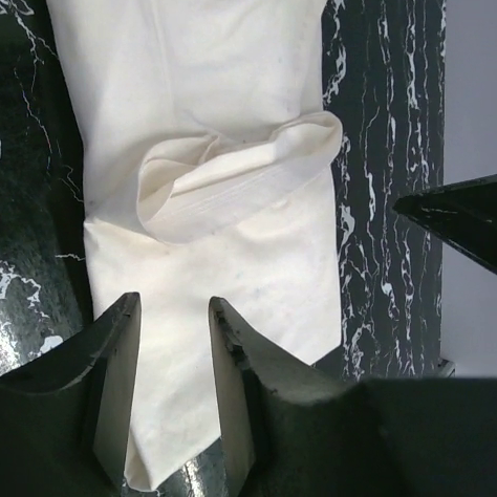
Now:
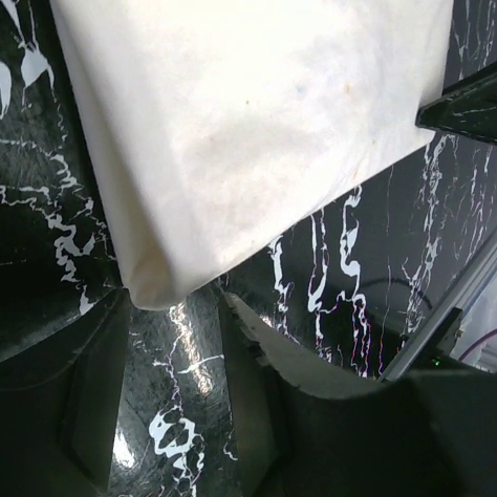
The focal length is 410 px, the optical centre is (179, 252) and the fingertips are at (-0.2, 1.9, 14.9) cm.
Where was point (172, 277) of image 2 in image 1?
[148, 477]
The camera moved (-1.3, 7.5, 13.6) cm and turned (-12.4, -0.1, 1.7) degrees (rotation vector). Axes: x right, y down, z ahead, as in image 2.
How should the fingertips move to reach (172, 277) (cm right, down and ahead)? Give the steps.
Match in image 1: (148, 477)
Lens distortion: small
With the camera's turn undone = (148, 477) rotated by (12.4, 0.1, -1.7) degrees = (156, 373)
Shift in y = 373 - 277 = 96 px
Pixels from centre = 373 - 252 = 121 px
Depth = (focal length * move down - pixels from centre * move ahead) / shift = (410 * 7.5 - 121 * 13.6) / 96 = (3075 - 1645.6) / 96 = 1429.4 / 96 = 14.9 cm
Right of the camera = (x - centre x) * depth / focal length = (172 - 179) * 14.9 / 410 = -0.3 cm
Down from the camera = (y - centre y) * depth / focal length = (277 - 252) * 14.9 / 410 = 0.9 cm
Offset = (right, down, depth) - fingertips = (-0.3, 0.9, 14.9) - (-0.2, 1.9, 14.9) = (-0.1, -1.0, 0.0) cm
Between the fingers? maybe
